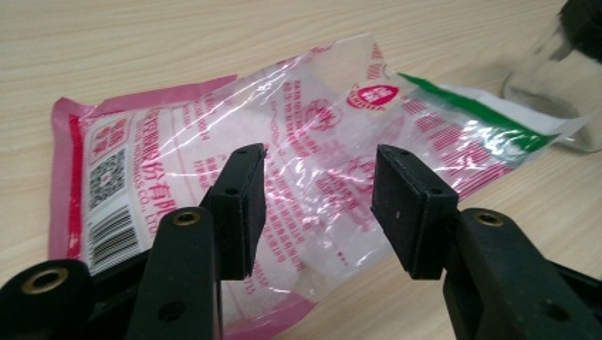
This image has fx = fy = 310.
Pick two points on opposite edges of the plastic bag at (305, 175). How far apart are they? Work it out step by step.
True size ≈ 10.3 cm
Endpoints: (281, 63), (330, 291)
Size in pixels = √((330 − 281)² + (291 − 63)²) = 233 px
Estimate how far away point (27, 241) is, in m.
0.142
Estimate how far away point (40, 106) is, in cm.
19.0
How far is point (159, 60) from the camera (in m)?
0.232
